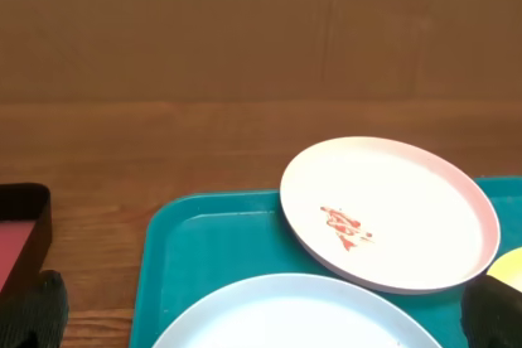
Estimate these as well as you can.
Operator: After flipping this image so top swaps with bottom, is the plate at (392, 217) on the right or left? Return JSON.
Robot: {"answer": "right"}
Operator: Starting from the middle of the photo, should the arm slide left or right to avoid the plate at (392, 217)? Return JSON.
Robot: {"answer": "left"}
